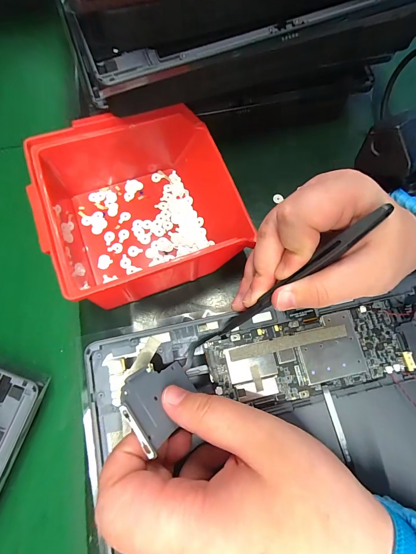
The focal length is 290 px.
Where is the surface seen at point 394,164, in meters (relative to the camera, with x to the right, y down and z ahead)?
(0.113, -0.068, 0.172)

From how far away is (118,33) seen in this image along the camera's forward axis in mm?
171

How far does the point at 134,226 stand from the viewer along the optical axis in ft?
0.80

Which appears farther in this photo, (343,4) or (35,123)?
(35,123)

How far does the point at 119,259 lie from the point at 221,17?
179mm

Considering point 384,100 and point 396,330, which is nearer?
point 396,330

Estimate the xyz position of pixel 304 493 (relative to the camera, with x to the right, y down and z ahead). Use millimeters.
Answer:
(34, 78, 102)

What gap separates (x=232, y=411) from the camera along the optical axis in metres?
0.13

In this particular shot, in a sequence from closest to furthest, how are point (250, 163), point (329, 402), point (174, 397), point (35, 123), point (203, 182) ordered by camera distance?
point (174, 397), point (329, 402), point (203, 182), point (250, 163), point (35, 123)

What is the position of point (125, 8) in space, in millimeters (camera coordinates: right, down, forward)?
(-47, -152, 162)

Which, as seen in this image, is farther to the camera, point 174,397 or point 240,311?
point 240,311

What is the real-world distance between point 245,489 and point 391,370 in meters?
0.12

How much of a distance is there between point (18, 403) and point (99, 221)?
148mm

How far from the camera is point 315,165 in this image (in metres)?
0.28

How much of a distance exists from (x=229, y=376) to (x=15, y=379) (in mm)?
148

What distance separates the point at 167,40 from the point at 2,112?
1.963ft

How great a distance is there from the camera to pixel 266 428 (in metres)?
0.12

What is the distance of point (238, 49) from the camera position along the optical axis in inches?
7.15

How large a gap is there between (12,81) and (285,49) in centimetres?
60.6

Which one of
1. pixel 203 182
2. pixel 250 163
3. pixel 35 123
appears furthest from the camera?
pixel 35 123

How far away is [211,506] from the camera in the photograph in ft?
0.32

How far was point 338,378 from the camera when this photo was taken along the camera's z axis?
0.17 m

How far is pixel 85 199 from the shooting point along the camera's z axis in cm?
25.1
